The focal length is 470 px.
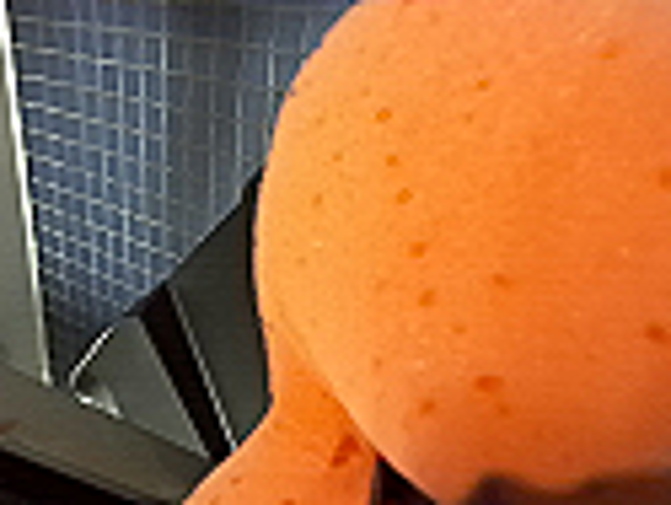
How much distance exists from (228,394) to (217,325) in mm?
78

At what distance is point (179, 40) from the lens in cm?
69.2

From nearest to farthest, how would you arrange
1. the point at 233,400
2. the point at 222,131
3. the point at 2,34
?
1. the point at 233,400
2. the point at 222,131
3. the point at 2,34

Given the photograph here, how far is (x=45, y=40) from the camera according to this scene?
0.842 metres

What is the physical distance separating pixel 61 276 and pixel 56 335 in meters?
0.177

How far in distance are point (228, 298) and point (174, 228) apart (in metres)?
0.400

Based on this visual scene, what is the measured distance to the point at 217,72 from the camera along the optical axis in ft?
2.220

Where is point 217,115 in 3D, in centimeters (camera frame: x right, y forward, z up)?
(-17.4, 69.8, 20.2)

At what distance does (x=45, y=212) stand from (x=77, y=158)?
0.639ft

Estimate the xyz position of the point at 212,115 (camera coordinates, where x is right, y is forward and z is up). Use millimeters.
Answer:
(-183, 704, 204)

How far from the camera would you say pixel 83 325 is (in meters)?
1.054

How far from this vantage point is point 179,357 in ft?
1.637

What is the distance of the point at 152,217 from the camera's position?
2.736 ft

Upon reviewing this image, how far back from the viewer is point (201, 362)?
506 mm

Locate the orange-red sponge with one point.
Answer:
(539, 244)

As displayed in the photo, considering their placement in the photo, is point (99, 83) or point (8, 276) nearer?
point (99, 83)

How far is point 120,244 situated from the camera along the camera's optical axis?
903 mm

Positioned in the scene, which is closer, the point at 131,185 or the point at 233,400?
the point at 233,400
